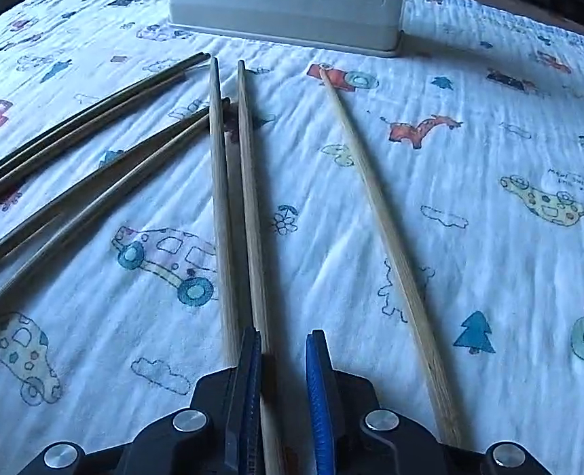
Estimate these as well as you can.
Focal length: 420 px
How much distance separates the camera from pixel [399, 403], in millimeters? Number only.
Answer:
125
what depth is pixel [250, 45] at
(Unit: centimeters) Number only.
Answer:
27.9
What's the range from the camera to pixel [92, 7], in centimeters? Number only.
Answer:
36.2
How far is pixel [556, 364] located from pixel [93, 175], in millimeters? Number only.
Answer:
215
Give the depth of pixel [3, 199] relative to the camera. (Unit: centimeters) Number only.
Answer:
17.9
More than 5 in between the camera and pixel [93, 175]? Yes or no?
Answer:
Yes.
